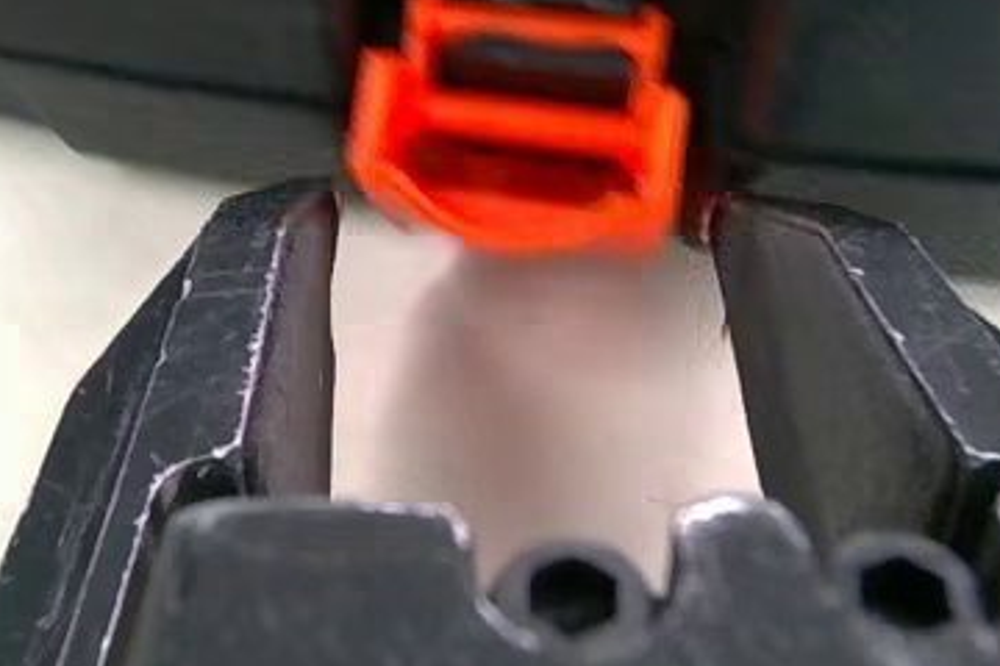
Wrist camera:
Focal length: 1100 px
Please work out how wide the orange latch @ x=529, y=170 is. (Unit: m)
0.028 metres.
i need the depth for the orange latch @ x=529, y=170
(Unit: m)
0.101 metres.
